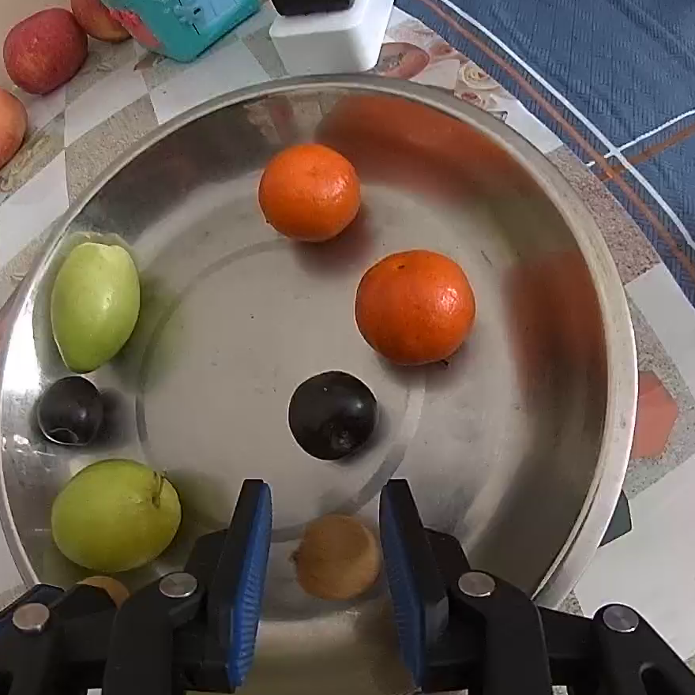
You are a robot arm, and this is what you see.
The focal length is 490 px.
### The tangerine at (412, 306) — depth, in metres?
0.130 m

### Grasp planning: width of the tangerine at (412, 306), in metres?
0.035 m

